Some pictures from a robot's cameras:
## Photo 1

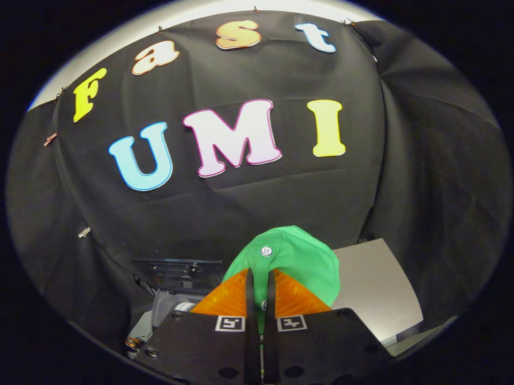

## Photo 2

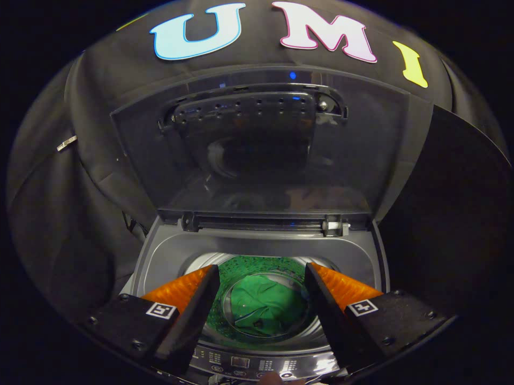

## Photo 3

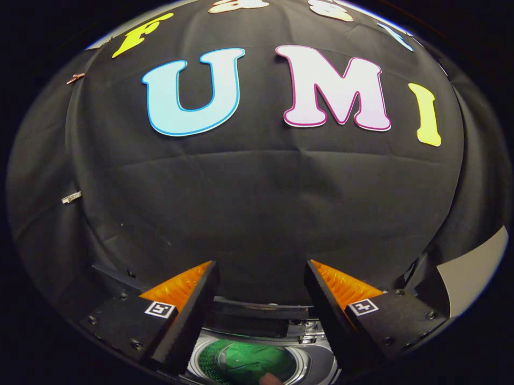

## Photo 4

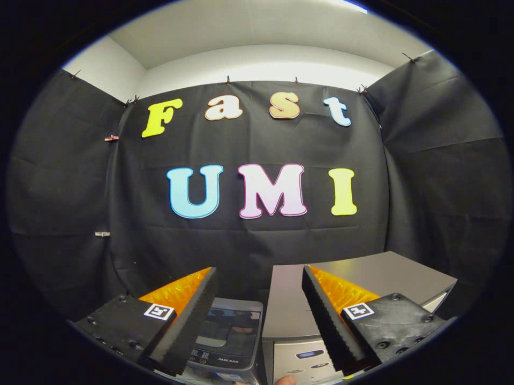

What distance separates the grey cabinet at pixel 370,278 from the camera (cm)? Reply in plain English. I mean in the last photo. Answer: Estimated at 26.6 centimeters.
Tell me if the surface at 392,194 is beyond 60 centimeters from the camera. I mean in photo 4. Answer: yes
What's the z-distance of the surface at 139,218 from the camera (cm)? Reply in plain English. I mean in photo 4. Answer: Maybe 84.8 centimeters.
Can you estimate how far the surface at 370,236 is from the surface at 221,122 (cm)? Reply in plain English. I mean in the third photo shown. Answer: It's about 64.8 centimeters.
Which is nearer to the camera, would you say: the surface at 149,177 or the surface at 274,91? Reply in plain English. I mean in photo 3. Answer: The nearer one is the surface at 274,91.
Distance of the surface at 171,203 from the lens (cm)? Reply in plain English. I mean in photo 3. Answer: Looks like 50.8 centimeters.
